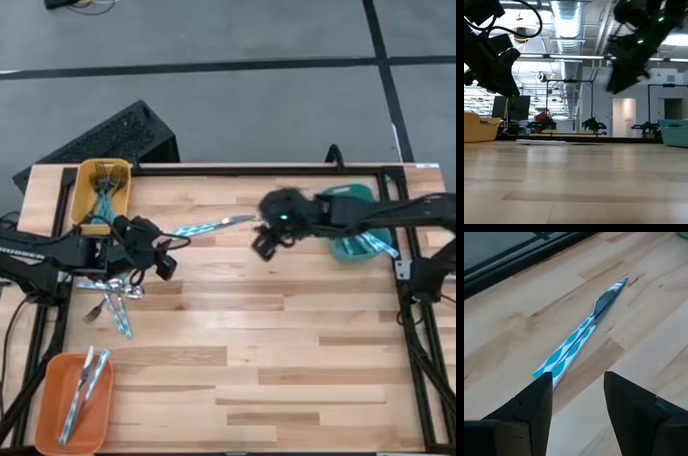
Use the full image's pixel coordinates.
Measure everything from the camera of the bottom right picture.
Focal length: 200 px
The forward offset of the knife located at (x=578, y=335) from the gripper's fingertips along the gripper's axis is 6.1in.
